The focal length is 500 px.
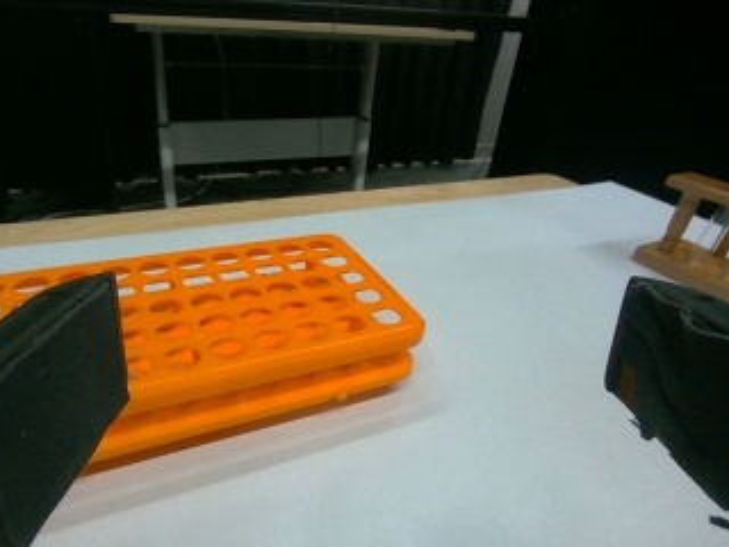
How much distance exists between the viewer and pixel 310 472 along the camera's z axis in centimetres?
24.0

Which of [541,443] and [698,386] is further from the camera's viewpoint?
[541,443]

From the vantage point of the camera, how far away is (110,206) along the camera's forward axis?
5.244 ft

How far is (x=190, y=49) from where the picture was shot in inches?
68.22

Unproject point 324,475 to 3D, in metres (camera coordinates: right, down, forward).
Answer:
(-0.020, 0.098, 0.240)

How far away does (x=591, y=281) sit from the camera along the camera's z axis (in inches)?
17.87

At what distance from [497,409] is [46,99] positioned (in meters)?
1.73

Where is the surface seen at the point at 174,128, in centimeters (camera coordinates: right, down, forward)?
(-65.3, -49.6, 163.8)

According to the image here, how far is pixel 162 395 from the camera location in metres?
0.22

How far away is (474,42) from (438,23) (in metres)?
1.20

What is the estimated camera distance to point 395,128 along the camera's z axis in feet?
8.09

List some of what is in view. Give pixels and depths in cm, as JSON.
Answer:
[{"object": "orange rack", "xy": [181, 331], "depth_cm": 25.2}]

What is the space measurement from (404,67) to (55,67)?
1478 mm

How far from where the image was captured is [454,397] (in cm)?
30.0

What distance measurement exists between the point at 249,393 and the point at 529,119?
1499 millimetres

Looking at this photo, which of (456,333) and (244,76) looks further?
(244,76)

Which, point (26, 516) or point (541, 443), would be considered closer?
point (26, 516)

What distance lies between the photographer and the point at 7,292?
0.26 meters
